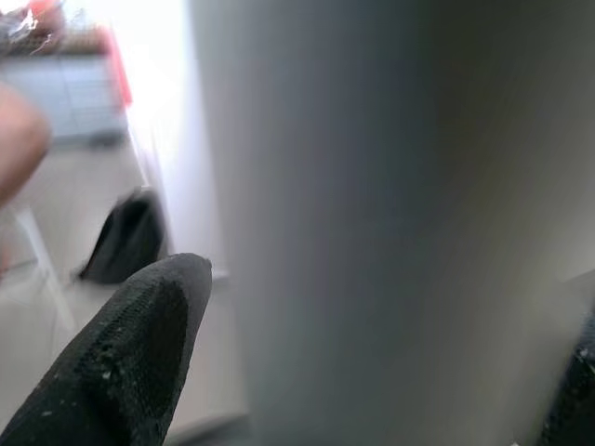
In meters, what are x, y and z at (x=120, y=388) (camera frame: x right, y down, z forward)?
(-0.028, 0.027, 0.060)

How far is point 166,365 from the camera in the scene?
0.071m

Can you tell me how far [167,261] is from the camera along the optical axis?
95 mm

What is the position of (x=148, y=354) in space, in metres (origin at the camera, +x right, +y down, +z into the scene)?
(-0.026, 0.023, 0.066)

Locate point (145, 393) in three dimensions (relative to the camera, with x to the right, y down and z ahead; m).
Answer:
(-0.026, 0.030, 0.065)

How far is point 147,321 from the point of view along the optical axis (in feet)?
0.224

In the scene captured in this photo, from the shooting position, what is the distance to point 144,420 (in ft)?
0.214

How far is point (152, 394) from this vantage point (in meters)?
0.067

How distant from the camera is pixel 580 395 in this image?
0.067 m

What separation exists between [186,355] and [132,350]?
0.064 ft

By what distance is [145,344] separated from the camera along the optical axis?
66 millimetres

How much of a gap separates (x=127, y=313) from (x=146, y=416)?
0.018m

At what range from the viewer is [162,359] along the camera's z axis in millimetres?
69

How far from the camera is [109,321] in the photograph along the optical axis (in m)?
0.069
